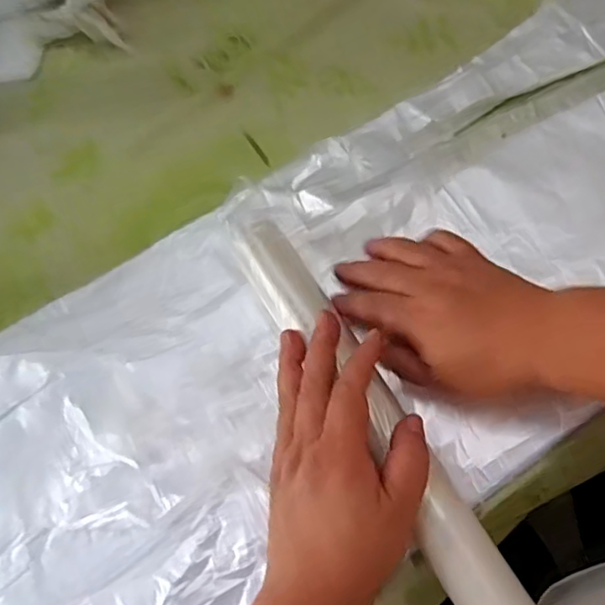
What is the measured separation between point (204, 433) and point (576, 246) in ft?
0.985

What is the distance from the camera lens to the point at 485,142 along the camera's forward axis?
1.495 feet

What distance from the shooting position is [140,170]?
55.4cm

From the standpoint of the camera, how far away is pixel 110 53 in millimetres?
621

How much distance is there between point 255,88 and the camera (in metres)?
0.569

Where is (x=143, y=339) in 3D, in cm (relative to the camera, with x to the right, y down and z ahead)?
(-10.8, 2.8, 47.5)

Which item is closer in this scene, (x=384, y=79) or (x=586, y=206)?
(x=586, y=206)

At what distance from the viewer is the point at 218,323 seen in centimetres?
46.3

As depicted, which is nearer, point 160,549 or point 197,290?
point 160,549

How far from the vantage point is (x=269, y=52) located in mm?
588

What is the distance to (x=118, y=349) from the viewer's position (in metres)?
0.475

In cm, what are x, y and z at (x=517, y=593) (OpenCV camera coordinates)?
(12.5, 17.0, 31.7)

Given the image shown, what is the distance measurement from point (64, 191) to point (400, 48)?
32.0 centimetres

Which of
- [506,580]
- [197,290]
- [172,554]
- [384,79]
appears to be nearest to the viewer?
[506,580]

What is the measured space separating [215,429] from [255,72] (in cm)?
33.9

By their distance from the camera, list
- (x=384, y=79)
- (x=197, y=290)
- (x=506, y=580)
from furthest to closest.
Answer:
(x=384, y=79) → (x=197, y=290) → (x=506, y=580)

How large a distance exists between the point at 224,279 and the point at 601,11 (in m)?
0.420

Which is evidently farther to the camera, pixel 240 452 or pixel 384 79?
pixel 384 79

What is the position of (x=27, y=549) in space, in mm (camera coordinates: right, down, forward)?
(-170, 162, 440)

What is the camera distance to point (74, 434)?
45.7cm

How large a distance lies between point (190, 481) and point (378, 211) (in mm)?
238

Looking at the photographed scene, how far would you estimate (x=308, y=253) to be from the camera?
0.468 meters
